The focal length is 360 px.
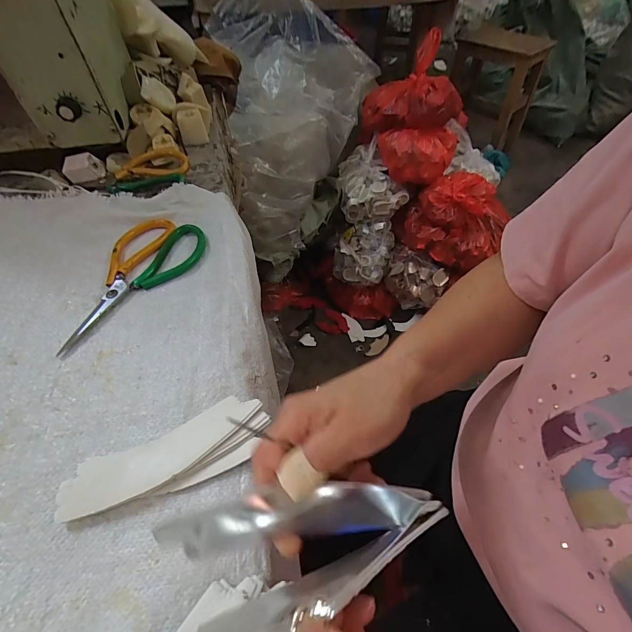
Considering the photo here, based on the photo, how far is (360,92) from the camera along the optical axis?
1.164m

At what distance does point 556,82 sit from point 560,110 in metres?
0.171

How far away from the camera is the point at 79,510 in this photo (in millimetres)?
257

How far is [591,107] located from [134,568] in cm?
278.9

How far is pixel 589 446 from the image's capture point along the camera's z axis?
194mm

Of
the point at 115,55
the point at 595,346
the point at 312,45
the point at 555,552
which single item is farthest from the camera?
the point at 312,45

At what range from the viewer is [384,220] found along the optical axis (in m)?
1.126

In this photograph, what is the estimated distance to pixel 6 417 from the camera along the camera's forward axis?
31.3 cm

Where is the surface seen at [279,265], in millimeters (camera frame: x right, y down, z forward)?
(-107, -149, 1054)

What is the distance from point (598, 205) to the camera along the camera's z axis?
0.737ft

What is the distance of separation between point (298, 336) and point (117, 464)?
0.911 meters

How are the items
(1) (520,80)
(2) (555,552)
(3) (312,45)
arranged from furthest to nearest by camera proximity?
1. (1) (520,80)
2. (3) (312,45)
3. (2) (555,552)

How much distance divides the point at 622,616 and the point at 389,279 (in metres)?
1.026

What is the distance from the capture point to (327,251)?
4.220 feet

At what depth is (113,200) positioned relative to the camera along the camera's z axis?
46.6 cm

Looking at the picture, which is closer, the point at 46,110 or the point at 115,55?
the point at 46,110

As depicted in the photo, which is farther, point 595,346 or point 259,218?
point 259,218

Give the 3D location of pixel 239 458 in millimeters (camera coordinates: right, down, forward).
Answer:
(-60, 111, 282)

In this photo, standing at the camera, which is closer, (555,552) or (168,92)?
(555,552)

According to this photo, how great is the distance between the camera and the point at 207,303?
37.9 cm

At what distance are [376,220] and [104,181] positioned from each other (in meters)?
0.792

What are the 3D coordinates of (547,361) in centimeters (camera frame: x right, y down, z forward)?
(14.6, 2.8, 22.7)

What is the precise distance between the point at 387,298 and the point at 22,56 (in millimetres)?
978
